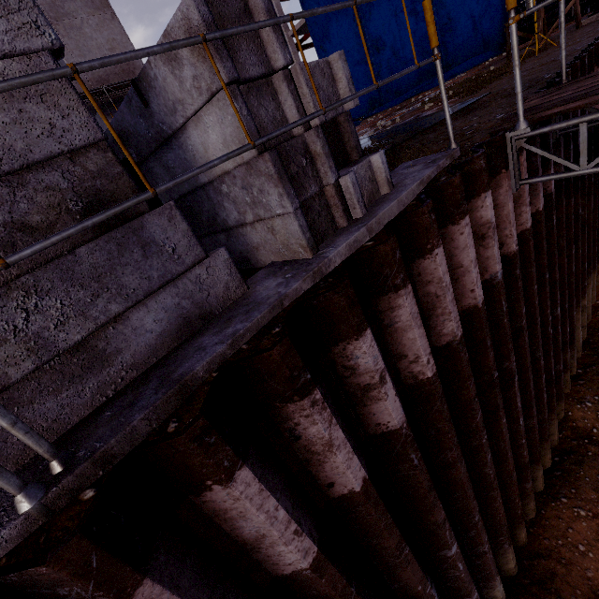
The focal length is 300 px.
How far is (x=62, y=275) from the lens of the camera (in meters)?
1.42

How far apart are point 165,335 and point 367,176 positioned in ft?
6.44

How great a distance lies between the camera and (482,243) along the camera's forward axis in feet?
9.57

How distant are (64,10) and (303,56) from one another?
89.7ft

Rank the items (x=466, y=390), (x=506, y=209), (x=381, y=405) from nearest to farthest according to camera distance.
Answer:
(x=381, y=405)
(x=466, y=390)
(x=506, y=209)

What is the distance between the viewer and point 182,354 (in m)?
1.67

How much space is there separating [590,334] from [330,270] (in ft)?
26.5

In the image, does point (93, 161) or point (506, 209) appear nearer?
point (93, 161)

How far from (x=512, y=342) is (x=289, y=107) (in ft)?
11.5

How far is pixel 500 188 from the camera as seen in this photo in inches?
118

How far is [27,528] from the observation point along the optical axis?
1.12 metres

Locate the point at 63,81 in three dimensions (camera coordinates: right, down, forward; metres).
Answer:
(-1.08, -1.00, 1.37)

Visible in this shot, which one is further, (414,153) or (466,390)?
(414,153)

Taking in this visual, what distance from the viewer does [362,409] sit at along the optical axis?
206 cm

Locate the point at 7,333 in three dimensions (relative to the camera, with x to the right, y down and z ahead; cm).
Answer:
(-129, 15, 132)

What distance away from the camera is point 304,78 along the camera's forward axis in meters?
1.97

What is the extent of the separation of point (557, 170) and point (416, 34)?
1820 cm

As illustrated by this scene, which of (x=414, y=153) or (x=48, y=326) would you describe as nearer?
(x=48, y=326)

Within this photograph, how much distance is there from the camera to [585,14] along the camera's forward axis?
11500mm

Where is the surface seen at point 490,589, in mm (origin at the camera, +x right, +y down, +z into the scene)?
(2714, 4107, 4246)

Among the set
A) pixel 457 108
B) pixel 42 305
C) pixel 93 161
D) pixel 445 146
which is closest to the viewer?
pixel 42 305

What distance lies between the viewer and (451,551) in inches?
119

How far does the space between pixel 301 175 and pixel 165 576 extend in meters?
2.19
